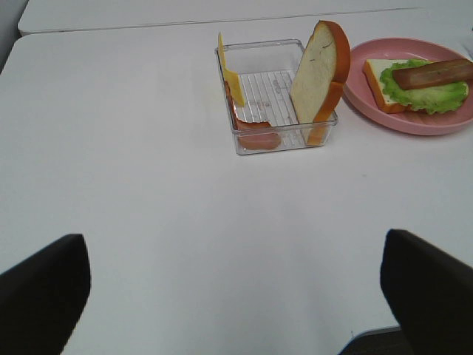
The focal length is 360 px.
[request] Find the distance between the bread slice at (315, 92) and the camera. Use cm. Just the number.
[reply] 45.8
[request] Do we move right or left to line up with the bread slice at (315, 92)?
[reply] right
